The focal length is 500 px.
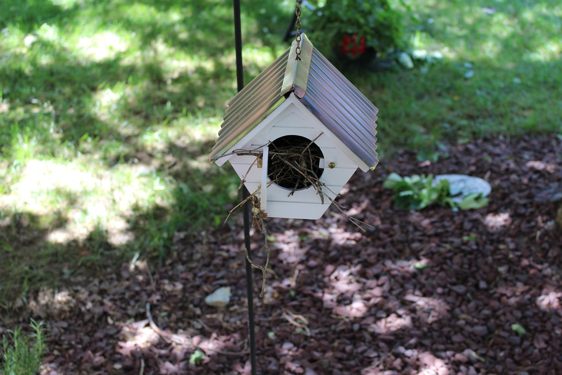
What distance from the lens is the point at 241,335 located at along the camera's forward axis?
2.79 m

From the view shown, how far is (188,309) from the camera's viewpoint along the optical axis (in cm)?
293

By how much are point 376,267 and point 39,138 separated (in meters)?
2.65

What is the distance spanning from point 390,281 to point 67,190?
2.25m

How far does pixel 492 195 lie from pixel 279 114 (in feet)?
8.85

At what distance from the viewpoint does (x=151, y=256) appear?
3195 mm

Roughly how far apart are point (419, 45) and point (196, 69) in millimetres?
2518

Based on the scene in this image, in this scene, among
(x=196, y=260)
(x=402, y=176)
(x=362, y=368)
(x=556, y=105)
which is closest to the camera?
(x=362, y=368)

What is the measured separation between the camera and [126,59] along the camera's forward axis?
4.79 meters

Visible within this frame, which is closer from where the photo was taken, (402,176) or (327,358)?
(327,358)

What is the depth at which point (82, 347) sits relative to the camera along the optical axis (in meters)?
2.68

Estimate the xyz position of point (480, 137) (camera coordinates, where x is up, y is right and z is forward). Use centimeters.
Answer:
(43, 172, 429)

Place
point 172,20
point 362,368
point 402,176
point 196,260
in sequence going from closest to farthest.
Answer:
point 362,368
point 196,260
point 402,176
point 172,20

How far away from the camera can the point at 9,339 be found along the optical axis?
2666mm

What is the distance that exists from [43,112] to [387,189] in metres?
2.83

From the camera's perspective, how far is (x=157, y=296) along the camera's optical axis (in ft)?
9.80

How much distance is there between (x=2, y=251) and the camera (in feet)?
10.2

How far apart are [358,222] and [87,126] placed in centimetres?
227

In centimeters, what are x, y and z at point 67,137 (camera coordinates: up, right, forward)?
(38, -164, 385)

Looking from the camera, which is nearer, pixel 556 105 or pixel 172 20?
pixel 556 105

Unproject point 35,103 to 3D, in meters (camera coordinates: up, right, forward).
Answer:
(0.70, -2.06, 4.18)

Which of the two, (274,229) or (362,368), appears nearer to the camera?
(362,368)

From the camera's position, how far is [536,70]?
16.9ft
